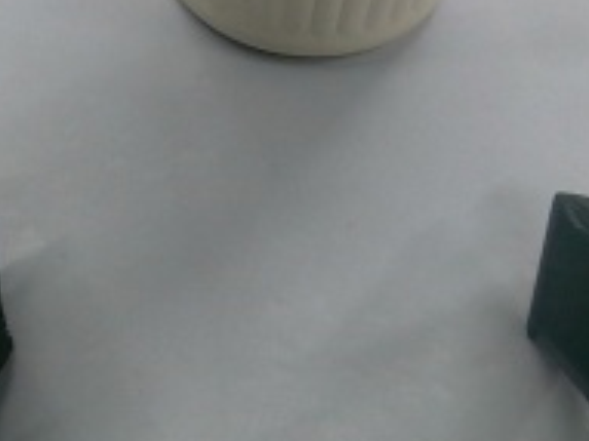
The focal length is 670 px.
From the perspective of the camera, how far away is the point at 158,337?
0.10 meters

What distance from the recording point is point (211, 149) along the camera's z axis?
11.5cm

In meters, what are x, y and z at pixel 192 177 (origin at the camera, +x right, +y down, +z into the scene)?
(-0.017, -0.007, 0.113)

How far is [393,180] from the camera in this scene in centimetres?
11.7

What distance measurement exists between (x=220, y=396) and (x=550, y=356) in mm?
51

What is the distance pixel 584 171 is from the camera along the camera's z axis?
0.400 ft

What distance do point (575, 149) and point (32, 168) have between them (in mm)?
95

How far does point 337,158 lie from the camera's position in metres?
0.12

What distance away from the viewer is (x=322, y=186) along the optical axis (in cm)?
11.5

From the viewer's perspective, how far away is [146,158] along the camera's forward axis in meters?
0.11

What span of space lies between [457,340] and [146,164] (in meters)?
0.06

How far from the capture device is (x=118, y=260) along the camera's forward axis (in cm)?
10.5

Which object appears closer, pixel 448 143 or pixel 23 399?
pixel 23 399

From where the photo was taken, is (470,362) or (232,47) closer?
(470,362)

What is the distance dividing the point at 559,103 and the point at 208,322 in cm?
7.6

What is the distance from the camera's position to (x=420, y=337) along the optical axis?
0.344ft

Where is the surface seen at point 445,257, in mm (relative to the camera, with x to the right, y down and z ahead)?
(24, 6, 112)

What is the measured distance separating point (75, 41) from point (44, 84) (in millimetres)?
11

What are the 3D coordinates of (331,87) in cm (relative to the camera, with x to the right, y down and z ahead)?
(0.6, -2.4, 12.4)

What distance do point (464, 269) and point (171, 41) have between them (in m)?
0.07
